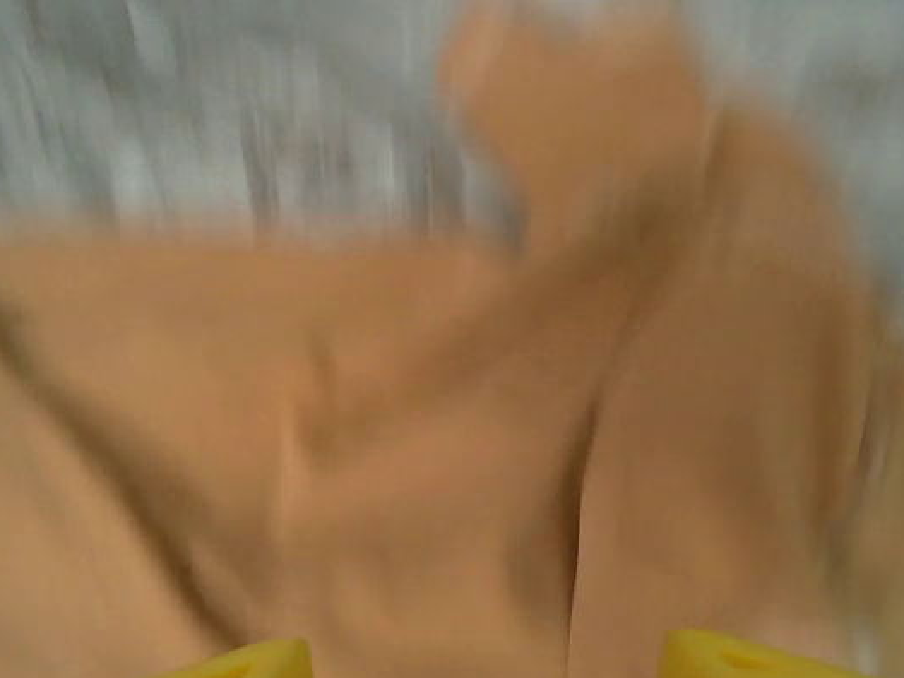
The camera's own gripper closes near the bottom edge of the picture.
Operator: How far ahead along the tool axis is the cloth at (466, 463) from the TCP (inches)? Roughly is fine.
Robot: 5in
